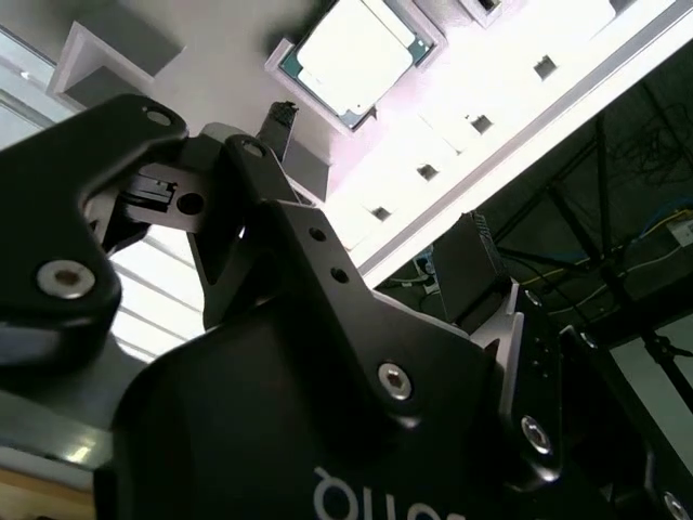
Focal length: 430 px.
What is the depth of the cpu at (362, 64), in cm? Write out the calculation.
Actual size ≈ 4.2 cm
Opposite edges: (318, 22), (388, 88)
Apparent size = sqrt((388 - 318)^2 + (88 - 22)^2) = 96 px
Depth = focal length * actual size / apparent size = 430 * 4.2 / 96 = 18.8 cm
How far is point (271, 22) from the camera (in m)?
0.198
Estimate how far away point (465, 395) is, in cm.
8.4
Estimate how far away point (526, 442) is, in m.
0.073
